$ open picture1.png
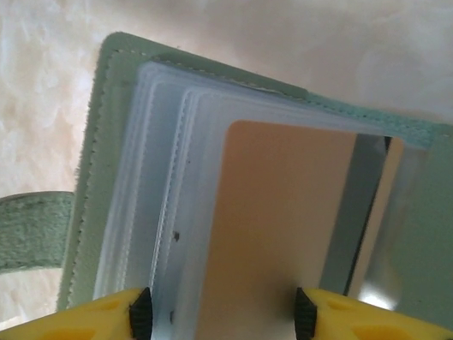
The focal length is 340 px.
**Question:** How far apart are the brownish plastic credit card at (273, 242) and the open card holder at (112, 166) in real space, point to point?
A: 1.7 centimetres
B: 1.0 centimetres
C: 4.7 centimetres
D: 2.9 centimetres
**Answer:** C

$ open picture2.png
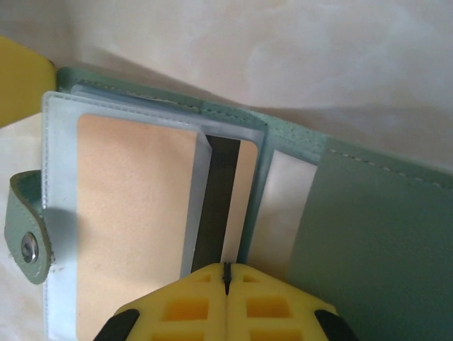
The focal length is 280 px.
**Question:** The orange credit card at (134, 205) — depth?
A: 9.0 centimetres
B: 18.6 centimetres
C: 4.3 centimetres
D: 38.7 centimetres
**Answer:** A

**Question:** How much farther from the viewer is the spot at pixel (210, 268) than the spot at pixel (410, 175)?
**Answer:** 2.4 centimetres

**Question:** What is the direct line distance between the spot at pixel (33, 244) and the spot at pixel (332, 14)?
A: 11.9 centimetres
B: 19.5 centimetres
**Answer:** A

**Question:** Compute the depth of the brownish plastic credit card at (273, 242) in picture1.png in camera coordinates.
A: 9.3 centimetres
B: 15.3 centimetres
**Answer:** A

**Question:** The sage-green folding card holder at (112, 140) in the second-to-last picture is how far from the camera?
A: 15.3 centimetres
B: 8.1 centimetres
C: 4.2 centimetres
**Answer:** B

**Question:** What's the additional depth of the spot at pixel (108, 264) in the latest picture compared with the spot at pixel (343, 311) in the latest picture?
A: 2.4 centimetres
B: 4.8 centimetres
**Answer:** A

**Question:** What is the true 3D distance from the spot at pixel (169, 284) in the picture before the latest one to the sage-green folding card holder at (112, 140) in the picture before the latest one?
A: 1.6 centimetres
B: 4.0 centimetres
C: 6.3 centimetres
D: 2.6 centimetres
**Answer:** B

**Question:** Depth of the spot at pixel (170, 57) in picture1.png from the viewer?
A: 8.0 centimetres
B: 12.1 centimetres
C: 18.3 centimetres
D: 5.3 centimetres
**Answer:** A

